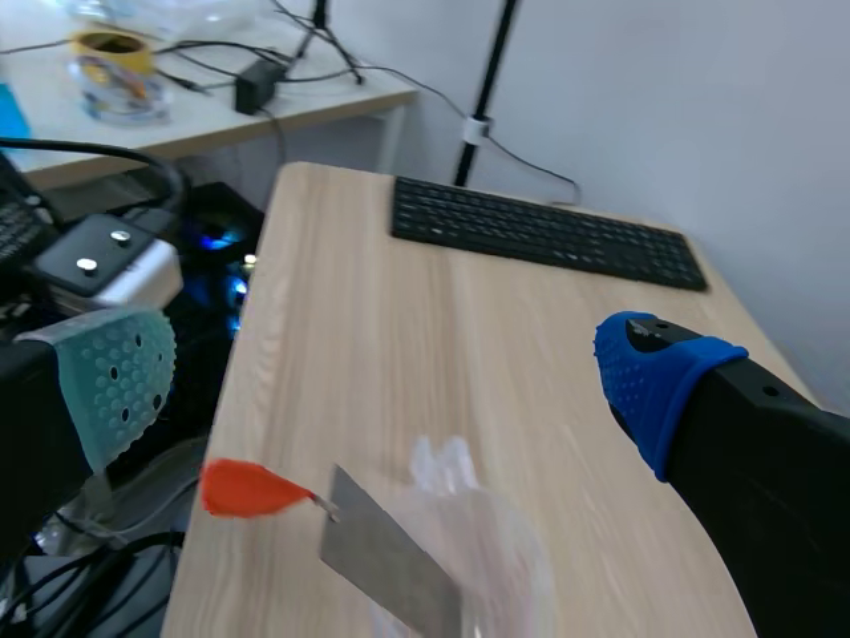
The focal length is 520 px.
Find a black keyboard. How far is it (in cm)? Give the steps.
Location: (545, 233)
Endpoints: (394, 206), (697, 262)
Apparent size = √((697 − 394)² + (262 − 206)²) = 308 px
Actual size ≈ 40.8 cm
Depth = focal length × actual size / apparent size = 520 × 40.8 / 308 = 68.9 cm
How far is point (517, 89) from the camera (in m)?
0.847
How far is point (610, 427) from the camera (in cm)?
45.8
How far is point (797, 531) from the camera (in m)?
0.066
